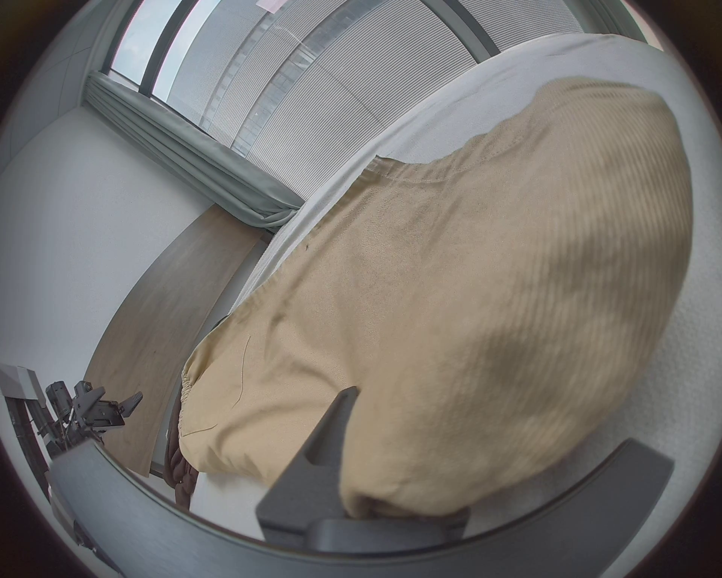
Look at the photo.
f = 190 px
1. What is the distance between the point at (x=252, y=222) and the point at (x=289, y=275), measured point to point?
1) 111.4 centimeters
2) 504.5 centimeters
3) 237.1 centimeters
1)
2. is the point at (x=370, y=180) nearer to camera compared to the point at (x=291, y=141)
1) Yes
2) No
1)
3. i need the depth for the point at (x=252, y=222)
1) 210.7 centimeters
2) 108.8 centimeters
2)
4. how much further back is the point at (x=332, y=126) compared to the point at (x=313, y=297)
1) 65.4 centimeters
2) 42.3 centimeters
1)
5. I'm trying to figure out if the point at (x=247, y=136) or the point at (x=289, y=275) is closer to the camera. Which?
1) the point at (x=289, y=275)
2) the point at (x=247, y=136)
1)
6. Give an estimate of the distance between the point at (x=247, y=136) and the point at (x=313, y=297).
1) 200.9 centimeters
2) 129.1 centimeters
2)
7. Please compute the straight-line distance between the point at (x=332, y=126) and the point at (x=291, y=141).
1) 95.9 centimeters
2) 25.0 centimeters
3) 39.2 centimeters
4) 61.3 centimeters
2)
